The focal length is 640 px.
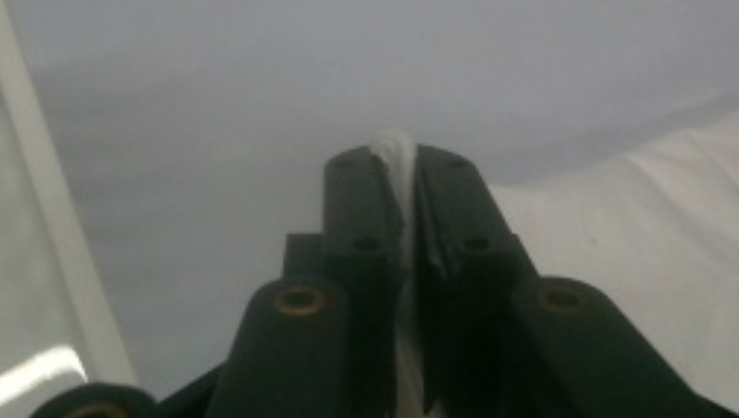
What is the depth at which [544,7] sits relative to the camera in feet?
0.895

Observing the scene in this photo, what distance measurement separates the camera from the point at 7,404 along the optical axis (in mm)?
161

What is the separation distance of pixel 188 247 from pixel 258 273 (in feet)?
0.074

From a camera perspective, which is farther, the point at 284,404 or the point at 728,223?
the point at 728,223

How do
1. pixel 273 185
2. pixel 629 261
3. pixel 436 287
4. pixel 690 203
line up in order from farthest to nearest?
pixel 690 203 > pixel 629 261 > pixel 273 185 > pixel 436 287

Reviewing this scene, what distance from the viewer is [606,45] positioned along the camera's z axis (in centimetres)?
27.7

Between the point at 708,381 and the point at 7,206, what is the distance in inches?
8.91

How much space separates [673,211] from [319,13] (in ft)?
0.500

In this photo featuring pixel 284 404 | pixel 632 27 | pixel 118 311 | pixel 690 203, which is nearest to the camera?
pixel 284 404

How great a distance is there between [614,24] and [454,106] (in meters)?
0.099

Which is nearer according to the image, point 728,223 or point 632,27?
point 728,223

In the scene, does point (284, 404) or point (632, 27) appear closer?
point (284, 404)

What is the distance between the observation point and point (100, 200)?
0.610ft

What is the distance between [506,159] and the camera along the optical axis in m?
0.239

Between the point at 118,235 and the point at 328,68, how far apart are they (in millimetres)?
94

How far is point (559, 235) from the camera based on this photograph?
0.227 m

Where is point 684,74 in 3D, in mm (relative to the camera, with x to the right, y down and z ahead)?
(141, -61, 287)

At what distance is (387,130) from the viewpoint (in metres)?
0.226

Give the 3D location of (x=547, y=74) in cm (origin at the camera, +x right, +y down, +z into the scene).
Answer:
(7.3, -5.5, 26.0)

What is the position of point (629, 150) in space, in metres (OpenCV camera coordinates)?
(0.104, -0.024, 0.260)

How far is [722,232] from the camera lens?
0.790ft

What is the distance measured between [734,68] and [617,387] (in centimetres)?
29.3

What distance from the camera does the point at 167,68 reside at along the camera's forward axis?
0.207 m
